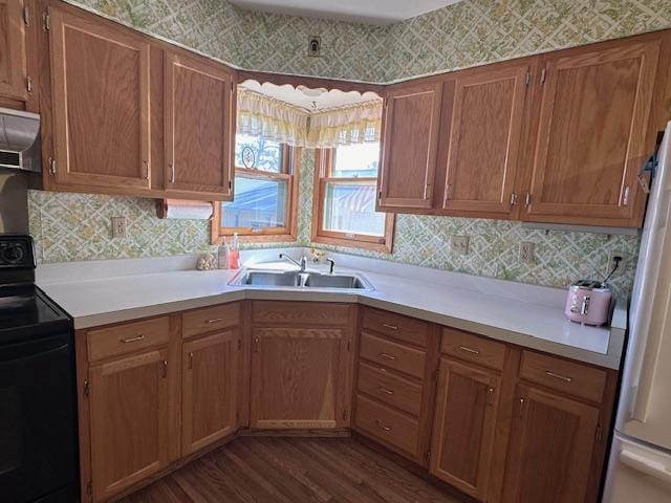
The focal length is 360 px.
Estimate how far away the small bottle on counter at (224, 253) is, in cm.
252.1
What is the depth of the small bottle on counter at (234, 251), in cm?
256.4
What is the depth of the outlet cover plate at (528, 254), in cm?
204.5
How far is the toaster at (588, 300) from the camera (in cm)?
164.0
